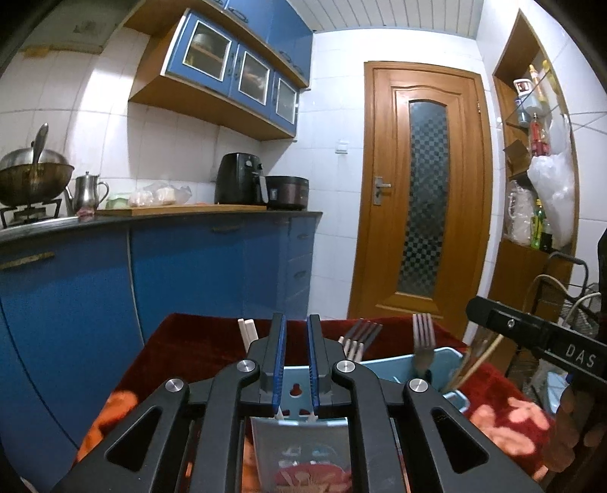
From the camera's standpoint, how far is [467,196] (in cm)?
111.2

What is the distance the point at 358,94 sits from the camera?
1264 millimetres

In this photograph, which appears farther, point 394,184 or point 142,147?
point 394,184

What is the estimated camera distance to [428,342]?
179mm

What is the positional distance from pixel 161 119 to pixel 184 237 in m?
0.754

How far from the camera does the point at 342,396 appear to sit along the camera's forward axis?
6.7cm

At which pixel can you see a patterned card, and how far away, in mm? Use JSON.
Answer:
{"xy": [304, 455], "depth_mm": 112}

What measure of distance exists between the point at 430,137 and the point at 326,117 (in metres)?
0.713

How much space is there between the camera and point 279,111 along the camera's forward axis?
4.119 ft

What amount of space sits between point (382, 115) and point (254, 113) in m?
0.810

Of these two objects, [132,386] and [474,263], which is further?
[474,263]

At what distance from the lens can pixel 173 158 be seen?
0.997m

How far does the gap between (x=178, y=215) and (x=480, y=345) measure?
69.7 cm

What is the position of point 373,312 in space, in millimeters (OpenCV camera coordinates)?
(507, 359, 1502)

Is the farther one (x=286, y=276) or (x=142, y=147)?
(x=286, y=276)

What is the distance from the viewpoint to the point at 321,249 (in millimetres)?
1590

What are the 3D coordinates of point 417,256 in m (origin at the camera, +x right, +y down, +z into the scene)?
(0.747, -0.017, 1.333)

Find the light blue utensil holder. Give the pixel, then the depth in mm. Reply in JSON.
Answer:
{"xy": [436, 362], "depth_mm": 185}

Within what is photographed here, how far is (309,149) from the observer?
1.487 m
